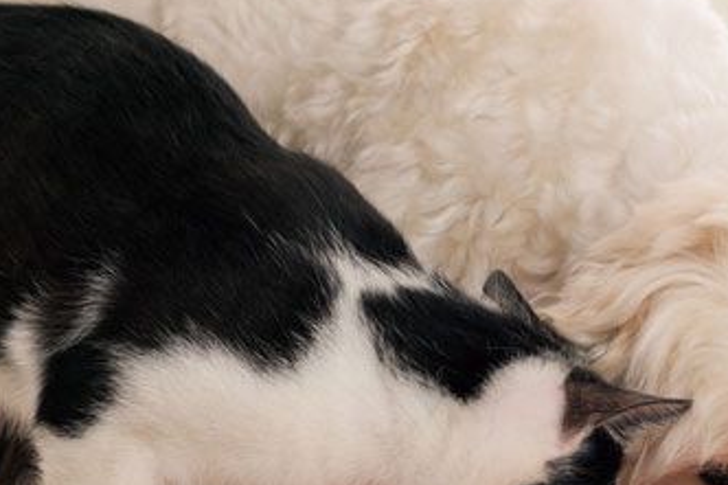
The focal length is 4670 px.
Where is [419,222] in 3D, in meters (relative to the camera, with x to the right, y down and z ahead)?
(0.06, -0.02, 5.10)

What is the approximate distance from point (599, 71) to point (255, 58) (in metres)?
0.58

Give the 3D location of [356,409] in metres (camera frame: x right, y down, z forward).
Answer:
(-0.01, 0.15, 4.31)

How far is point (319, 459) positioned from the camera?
4.33 m

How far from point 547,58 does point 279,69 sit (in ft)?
1.51

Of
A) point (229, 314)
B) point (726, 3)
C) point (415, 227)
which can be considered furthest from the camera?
point (726, 3)

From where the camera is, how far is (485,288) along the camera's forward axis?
462cm

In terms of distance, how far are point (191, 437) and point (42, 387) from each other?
19cm

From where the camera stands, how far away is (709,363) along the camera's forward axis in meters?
4.55

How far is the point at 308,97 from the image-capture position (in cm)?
540

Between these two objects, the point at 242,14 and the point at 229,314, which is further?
the point at 242,14

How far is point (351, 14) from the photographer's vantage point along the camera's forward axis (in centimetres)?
543

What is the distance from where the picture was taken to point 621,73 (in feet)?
16.6

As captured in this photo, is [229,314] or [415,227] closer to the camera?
[229,314]

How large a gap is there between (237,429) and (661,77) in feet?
3.13

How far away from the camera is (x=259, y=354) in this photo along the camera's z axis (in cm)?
425

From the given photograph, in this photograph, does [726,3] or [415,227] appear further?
[726,3]

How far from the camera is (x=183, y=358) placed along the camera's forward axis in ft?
13.9

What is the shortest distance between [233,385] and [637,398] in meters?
0.37

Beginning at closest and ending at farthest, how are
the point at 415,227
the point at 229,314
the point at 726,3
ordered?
the point at 229,314 → the point at 415,227 → the point at 726,3

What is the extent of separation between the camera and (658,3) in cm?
526

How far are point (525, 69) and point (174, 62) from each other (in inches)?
22.6

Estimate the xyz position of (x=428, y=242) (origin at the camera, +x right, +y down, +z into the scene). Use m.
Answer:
(0.07, 0.00, 5.09)
